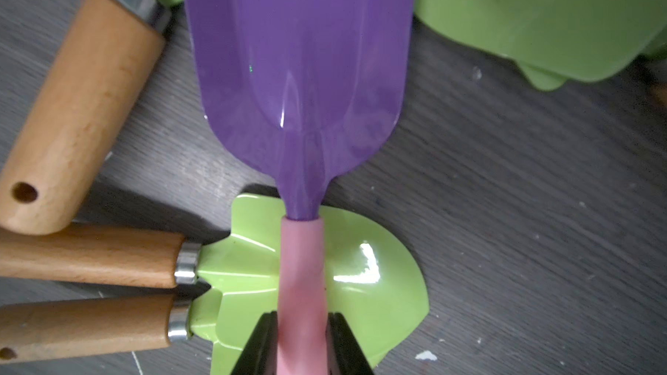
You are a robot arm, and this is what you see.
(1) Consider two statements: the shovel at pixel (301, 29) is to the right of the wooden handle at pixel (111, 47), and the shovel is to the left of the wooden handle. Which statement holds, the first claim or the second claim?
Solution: The first claim.
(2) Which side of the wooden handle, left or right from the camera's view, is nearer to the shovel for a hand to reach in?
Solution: Right.
